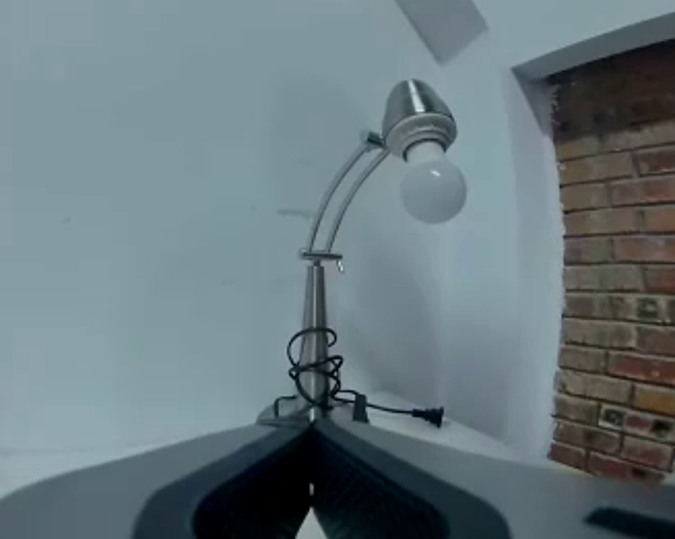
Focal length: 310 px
Operator: How far back from the lens is point <562, 54>?
Options: 90.1cm | 48.1cm
Robot: 48.1cm
Operator: depth of point <548, 304>
Options: 59.7cm | 35.5cm
Robot: 59.7cm
Operator: Check if point <112, 129> is closer to camera than point <199, 73>.
Options: Yes | No
Robot: Yes
